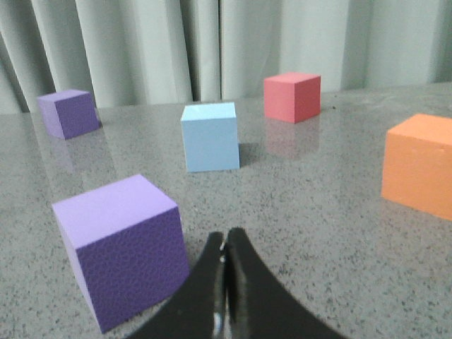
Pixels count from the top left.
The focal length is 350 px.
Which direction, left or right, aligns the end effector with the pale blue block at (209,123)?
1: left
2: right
1
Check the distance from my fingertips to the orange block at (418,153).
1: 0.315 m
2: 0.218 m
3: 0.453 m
2
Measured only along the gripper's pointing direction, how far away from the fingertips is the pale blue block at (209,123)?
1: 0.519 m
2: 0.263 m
2
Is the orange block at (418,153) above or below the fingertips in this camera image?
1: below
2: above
2
